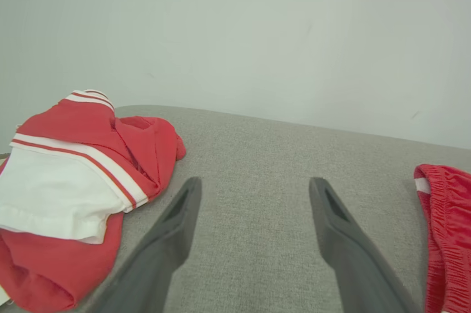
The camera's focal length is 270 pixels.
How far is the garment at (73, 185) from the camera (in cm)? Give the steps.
Real size: about 16.7 cm
Endpoints: (4, 289), (118, 118)
Apparent size = sqrt((118 - 4)^2 + (289 - 118)^2) = 206 px
Distance = focal length * real size / apparent size = 270 * 16.7 / 206 = 21.9 cm
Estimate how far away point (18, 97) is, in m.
0.592
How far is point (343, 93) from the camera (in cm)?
53.1
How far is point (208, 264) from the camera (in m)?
0.198
